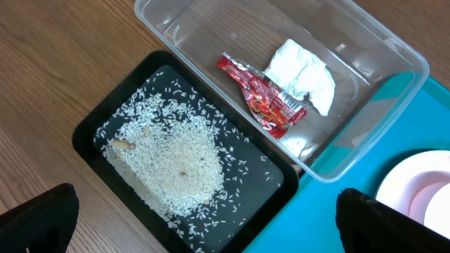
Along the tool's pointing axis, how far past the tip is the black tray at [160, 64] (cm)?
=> 33.2 centimetres in the pointing direction.
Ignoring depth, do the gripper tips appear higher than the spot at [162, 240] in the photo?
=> Yes.
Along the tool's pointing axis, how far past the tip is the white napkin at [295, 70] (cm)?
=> 28.4 centimetres in the pointing direction.
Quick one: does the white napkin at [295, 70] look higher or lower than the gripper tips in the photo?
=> The white napkin at [295, 70] is higher in the photo.
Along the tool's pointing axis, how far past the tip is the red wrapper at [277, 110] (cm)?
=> 25.1 centimetres in the pointing direction.
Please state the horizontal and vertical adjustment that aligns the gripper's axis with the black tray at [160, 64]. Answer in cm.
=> Go 7.5 centimetres to the left and 5.8 centimetres down.
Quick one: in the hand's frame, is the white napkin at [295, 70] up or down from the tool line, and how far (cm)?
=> The gripper should go 5.0 centimetres down.
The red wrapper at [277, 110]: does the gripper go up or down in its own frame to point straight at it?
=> Go down.
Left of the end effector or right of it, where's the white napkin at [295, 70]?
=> Right!
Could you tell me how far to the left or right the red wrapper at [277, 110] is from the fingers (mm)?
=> 92 millimetres to the right or so.
